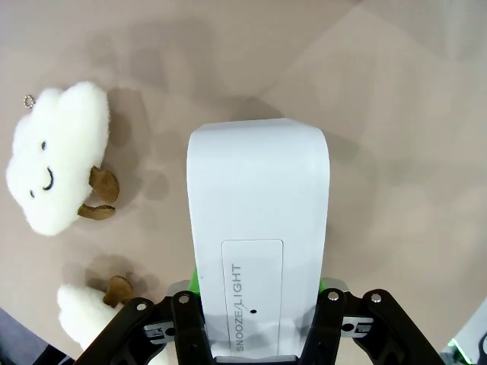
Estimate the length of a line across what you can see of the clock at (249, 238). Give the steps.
Actual size ≈ 4.4 cm
Edge pixels: (193, 242), (325, 234)
Size in the image = √((325 − 193)² + (242 − 234)²) = 132 px
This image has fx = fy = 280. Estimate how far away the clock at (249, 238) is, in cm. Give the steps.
Distance = focal length × actual size ÷ size in the image = 280 × 4.4 ÷ 132 = 9.3 cm
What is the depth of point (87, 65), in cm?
14.5
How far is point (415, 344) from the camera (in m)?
0.069
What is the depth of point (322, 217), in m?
0.086
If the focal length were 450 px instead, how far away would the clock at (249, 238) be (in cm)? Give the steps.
Distance = focal length × actual size ÷ size in the image = 450 × 4.4 ÷ 132 = 15.0 cm
